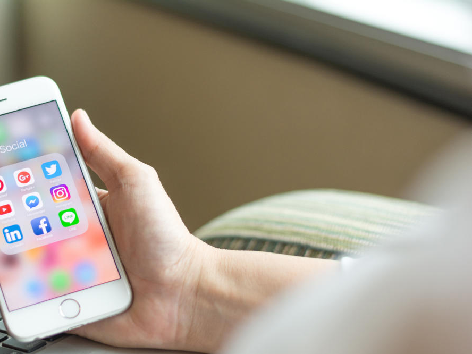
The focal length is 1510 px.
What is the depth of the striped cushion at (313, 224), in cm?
83.5
